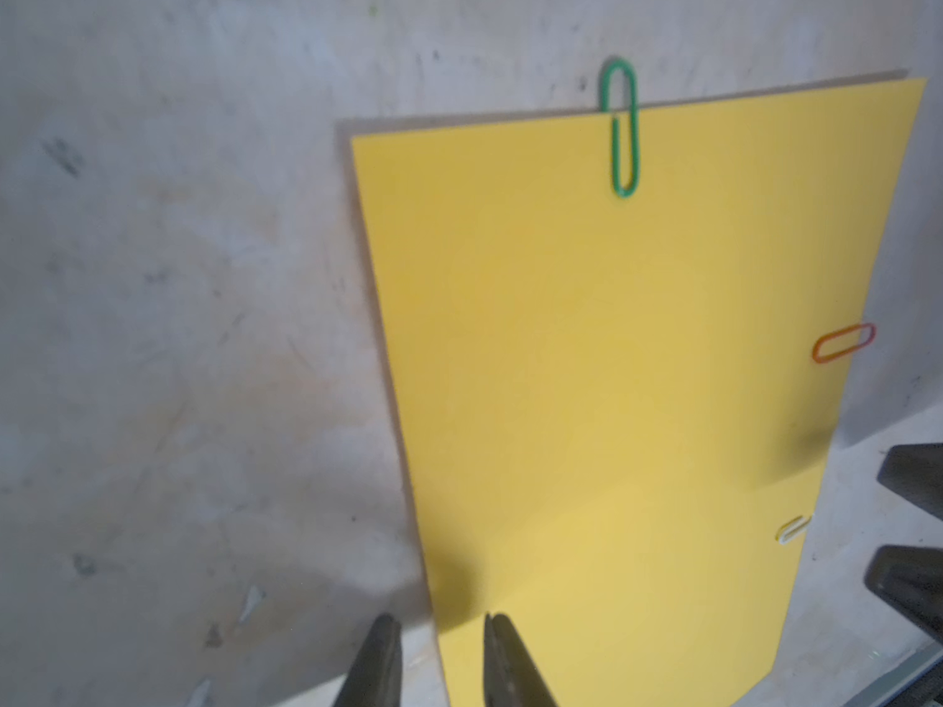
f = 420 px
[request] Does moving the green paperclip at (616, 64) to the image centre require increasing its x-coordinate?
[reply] no
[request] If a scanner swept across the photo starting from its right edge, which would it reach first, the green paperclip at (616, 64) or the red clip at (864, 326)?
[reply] the red clip
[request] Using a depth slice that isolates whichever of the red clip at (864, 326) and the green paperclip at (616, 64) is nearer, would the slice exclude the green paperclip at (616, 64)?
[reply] no
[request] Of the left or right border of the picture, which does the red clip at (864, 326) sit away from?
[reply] left
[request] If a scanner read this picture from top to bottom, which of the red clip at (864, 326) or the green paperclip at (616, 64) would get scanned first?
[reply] the green paperclip
